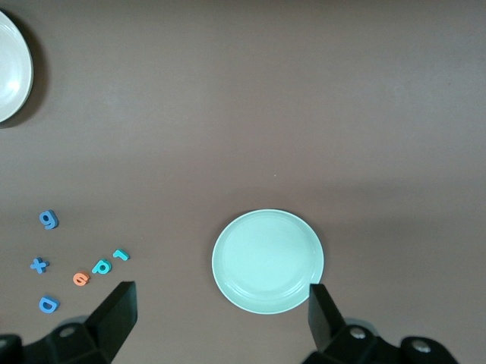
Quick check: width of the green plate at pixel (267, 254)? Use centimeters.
About 19.9 centimeters.
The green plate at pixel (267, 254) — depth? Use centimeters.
54.0 centimeters, roughly.
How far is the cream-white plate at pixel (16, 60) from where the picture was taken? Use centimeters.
Close to 48.4 centimeters.
